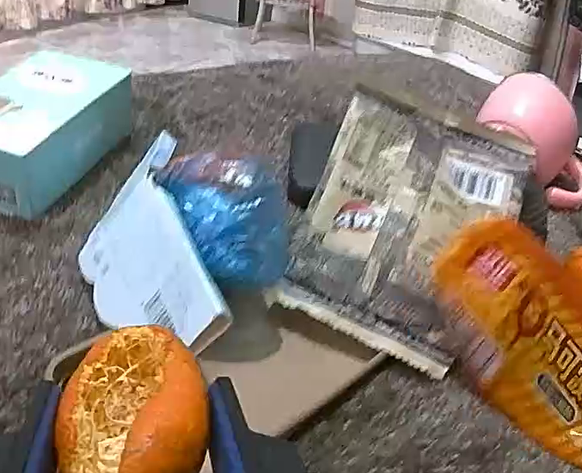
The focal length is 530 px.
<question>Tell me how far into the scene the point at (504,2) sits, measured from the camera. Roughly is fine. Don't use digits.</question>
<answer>One hundred seventy-six centimetres</answer>
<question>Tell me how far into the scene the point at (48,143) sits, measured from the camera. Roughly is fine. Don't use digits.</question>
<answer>Twenty-four centimetres</answer>
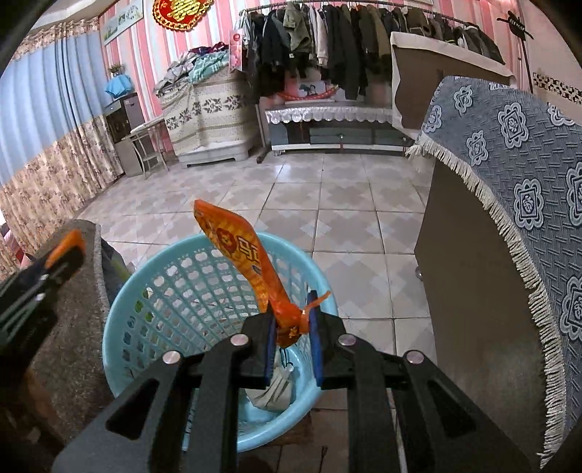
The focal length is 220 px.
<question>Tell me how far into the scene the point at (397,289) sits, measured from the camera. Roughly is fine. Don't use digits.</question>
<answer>Seventy-four centimetres</answer>
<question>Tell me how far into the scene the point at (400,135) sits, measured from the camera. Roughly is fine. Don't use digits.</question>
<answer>One hundred fifty-five centimetres</answer>
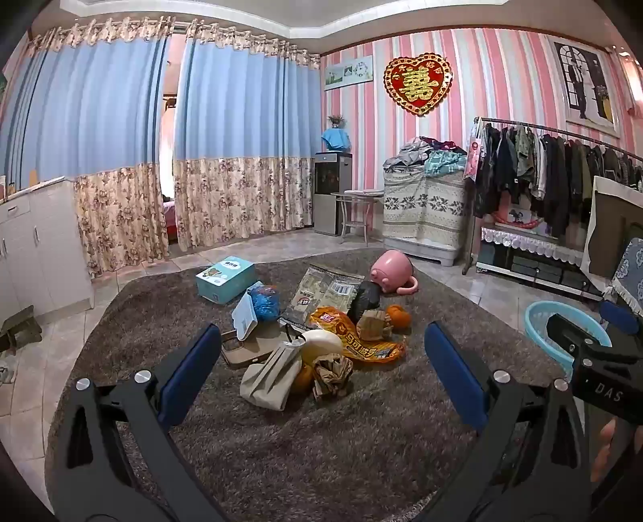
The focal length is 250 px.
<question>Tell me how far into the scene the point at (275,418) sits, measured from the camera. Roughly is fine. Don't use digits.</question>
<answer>Twenty-two centimetres</answer>
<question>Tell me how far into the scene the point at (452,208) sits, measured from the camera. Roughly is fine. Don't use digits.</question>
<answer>One hundred eighty-eight centimetres</answer>
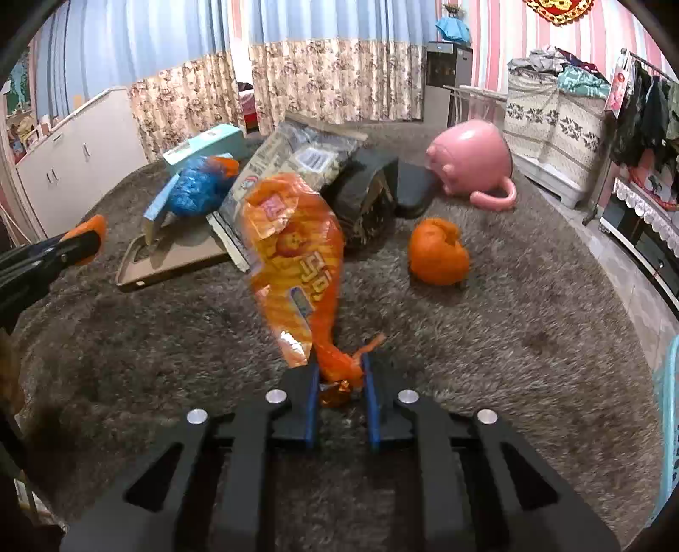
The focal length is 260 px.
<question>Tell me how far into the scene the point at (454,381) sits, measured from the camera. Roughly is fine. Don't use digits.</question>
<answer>Eleven centimetres</answer>
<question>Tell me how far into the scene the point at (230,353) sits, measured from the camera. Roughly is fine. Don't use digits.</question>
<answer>Thirteen centimetres</answer>
